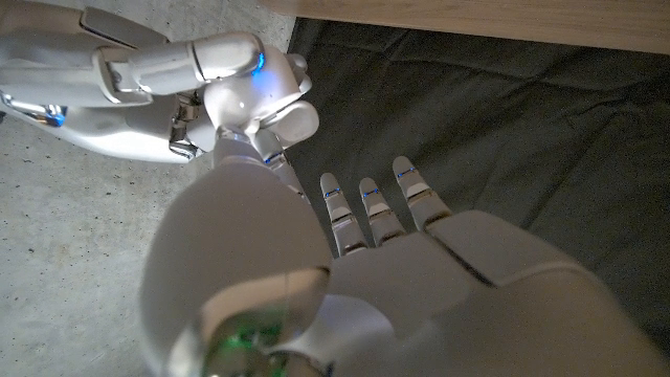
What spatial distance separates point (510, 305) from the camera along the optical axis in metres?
0.051

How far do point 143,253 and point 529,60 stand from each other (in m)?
1.124

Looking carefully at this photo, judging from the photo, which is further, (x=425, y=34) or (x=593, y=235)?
(x=425, y=34)

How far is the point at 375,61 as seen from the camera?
57.1 cm

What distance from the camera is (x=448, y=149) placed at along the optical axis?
48.8 cm

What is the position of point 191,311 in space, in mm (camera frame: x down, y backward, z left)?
(19, -41, 25)

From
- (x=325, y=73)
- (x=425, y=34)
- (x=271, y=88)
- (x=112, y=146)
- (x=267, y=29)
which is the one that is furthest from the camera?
(x=267, y=29)

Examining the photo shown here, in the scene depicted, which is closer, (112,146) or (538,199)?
(112,146)

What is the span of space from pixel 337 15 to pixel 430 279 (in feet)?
2.193

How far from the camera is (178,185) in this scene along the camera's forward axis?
79.1 centimetres

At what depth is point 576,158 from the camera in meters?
0.377

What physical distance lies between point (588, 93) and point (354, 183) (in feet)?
1.479

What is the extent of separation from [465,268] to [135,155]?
21.4 centimetres

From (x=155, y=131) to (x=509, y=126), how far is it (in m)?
0.523

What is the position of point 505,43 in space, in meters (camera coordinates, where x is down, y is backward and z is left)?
(-0.246, -0.412, -0.309)

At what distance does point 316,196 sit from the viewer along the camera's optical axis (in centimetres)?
73.4

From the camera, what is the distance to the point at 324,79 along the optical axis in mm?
677

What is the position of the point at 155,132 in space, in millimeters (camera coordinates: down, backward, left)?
(-40, -164, 123)

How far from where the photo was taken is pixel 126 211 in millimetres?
702

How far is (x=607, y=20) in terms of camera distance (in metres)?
0.287

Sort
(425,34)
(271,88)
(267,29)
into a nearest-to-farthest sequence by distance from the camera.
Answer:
1. (271,88)
2. (425,34)
3. (267,29)

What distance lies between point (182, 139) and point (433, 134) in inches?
18.69
